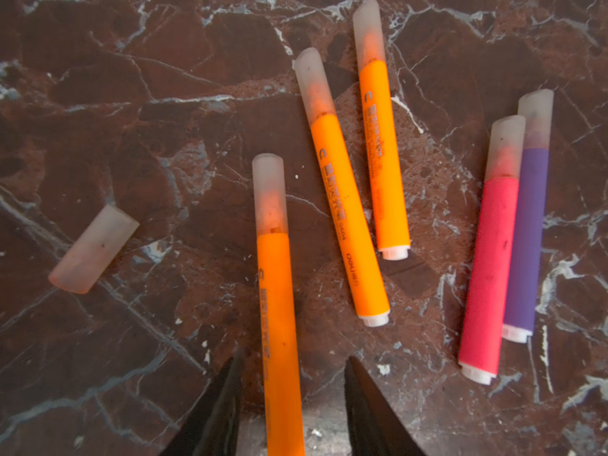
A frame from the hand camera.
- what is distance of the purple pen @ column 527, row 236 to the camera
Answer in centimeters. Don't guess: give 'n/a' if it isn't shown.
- 13.8 centimetres
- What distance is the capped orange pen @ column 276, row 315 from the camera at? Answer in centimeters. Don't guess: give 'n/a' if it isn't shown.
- 11.2 centimetres
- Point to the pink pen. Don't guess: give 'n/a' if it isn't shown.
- column 490, row 268
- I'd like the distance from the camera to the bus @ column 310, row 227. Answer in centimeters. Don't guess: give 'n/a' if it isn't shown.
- n/a
